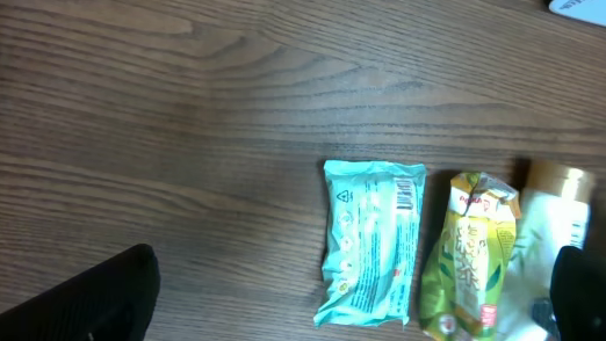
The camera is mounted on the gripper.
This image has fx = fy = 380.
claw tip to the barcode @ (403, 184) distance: 0.205 m.
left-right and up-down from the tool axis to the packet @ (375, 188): 0.019 m to the right; 0.092 m down.
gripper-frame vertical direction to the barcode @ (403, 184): Down.
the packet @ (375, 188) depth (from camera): 0.289 m.
